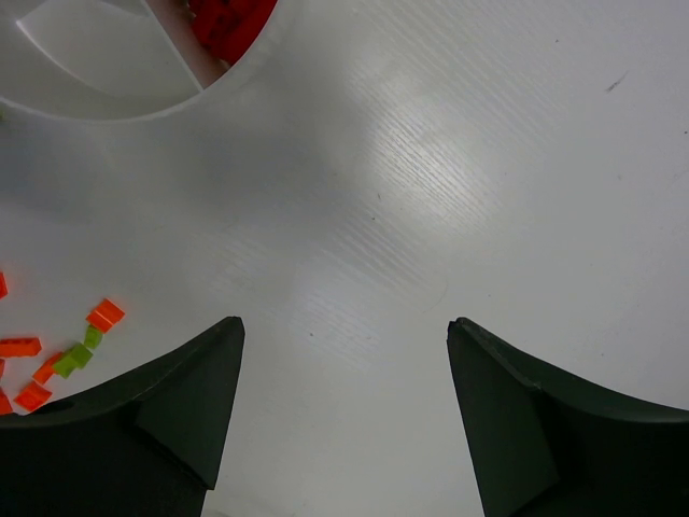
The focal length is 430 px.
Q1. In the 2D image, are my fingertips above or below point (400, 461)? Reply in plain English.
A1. The fingertips appear above point (400, 461) in the 2D image.

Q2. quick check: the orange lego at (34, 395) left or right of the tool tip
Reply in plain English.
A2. Left.

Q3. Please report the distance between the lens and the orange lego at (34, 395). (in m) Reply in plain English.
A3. Roughly 0.295 meters from the viewpoint.

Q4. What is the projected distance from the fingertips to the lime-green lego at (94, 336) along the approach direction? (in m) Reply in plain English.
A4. Approx. 0.066 meters.

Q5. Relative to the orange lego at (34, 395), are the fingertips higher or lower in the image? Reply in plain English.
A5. In the image, the fingertips appear higher than the orange lego at (34, 395).

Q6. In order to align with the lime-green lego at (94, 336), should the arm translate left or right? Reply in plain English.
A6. My answer: left.

